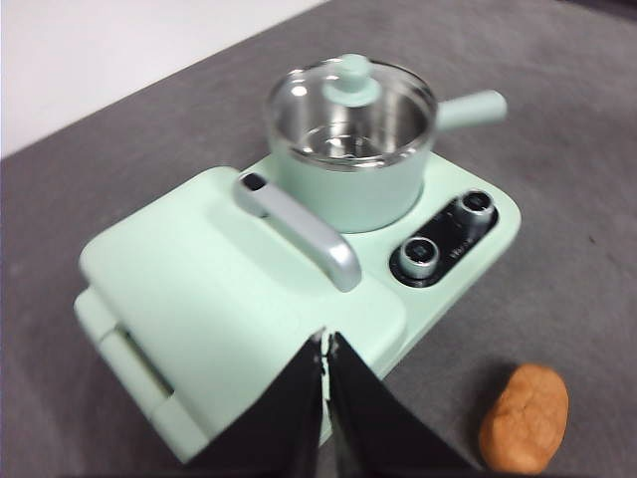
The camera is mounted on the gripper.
The photo places the mint-green small steamer seen at (348,183) at a depth of fifteen inches.
The depth at the spot at pixel (363,99) is sixteen inches.
Looking through the camera, the spot at pixel (139,114) is about twenty-six inches away.
The estimated depth of the spot at pixel (138,273) from the camera is fifteen inches.
The 3D distance between the mint-green small steamer seen at (348,183) and the spot at pixel (618,34) comes to twenty-seven inches.
The real-world distance between the spot at pixel (414,204) and the spot at pixel (138,273) is approximately ten inches.
The depth at the spot at pixel (618,34) is thirty inches.
